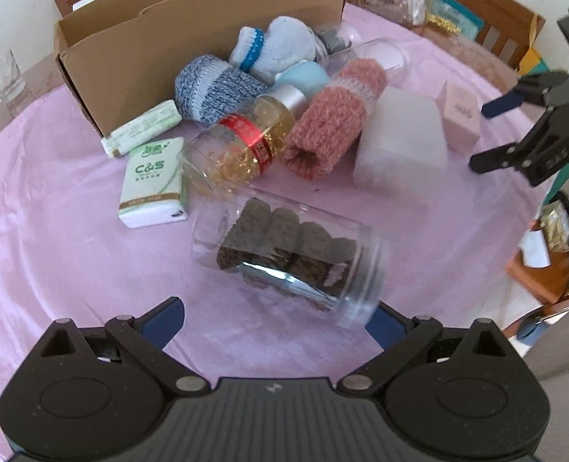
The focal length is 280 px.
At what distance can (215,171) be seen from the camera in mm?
151

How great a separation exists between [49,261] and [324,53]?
0.288 meters

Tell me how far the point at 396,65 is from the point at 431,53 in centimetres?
17.5

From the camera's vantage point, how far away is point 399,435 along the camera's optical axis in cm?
4.1

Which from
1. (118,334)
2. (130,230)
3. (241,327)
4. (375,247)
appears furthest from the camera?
(130,230)

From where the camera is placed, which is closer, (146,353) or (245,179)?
(146,353)

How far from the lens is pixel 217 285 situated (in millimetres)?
161

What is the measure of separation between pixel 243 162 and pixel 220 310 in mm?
86

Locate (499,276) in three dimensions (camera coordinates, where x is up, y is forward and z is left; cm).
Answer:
(-3.3, 16.2, -15.9)

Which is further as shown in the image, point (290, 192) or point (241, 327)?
point (290, 192)

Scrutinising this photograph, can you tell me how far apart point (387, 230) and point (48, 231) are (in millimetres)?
264

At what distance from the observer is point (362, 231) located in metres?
0.136

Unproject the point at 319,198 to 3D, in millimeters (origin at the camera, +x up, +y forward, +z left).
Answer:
(22, 189, -23)

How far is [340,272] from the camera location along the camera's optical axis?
0.123m

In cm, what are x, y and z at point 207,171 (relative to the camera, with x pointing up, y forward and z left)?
(3.3, 14.9, 4.2)

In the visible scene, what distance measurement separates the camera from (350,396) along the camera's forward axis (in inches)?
2.19

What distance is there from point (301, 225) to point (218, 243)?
0.139ft

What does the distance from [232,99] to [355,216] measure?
123mm

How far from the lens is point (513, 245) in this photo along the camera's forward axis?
6.79 inches

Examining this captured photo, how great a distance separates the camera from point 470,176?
0.201 metres

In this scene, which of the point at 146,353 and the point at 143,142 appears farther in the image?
the point at 143,142

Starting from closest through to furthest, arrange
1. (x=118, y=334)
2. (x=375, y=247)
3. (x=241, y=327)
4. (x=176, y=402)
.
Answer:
(x=176, y=402) → (x=118, y=334) → (x=375, y=247) → (x=241, y=327)

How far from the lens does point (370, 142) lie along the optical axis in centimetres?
16.2
